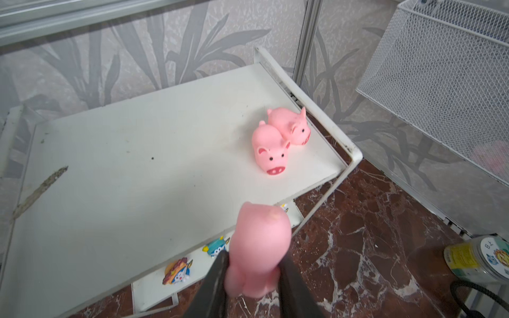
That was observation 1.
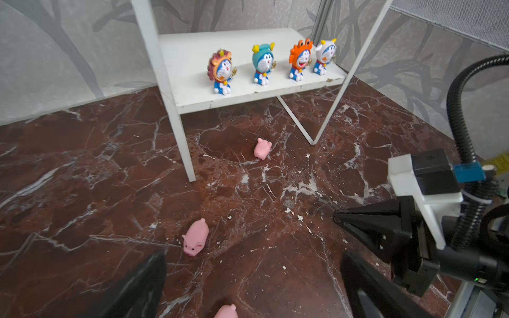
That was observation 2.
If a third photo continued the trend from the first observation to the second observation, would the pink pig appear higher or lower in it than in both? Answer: lower
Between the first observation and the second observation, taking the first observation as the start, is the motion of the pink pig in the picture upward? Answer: no
